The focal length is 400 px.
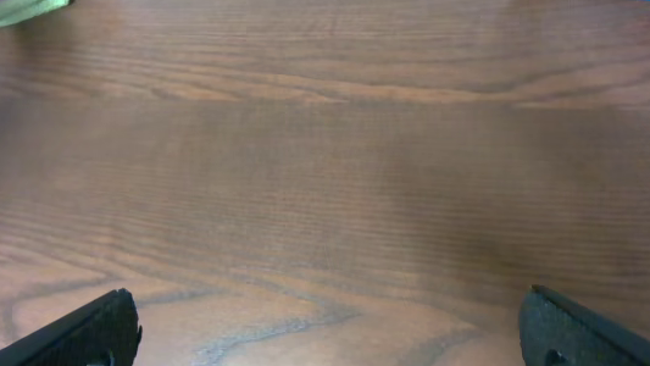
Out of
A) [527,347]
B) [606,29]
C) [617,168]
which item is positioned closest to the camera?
[527,347]

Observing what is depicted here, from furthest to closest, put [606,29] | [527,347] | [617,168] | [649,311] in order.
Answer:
1. [606,29]
2. [617,168]
3. [649,311]
4. [527,347]

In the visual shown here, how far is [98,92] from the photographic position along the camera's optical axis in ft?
1.379

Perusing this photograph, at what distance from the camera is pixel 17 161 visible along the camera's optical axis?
0.396 m

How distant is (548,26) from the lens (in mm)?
356

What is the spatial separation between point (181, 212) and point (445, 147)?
228mm

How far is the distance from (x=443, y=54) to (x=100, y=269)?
354mm

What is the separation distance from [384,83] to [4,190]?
383mm

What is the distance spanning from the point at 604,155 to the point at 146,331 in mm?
369

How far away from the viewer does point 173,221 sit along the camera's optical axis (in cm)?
33.5

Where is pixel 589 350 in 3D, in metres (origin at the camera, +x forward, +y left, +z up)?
(0.069, -0.046, -0.029)

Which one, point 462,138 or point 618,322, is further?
point 462,138

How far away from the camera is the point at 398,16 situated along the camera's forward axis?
1.288 feet

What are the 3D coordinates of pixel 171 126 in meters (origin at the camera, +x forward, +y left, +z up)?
(0.381, 0.149, 0.055)

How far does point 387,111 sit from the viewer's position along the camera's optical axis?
34.5 cm

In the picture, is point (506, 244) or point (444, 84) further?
point (444, 84)

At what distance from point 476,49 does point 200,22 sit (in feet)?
0.972

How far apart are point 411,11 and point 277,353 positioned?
0.334 metres

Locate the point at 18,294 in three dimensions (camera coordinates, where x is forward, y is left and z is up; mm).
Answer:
(330, 258, -94)

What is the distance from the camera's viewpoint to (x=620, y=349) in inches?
2.57

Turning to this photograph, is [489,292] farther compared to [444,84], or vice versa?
[444,84]

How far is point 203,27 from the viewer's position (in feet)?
1.429

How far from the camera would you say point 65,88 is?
0.431 metres
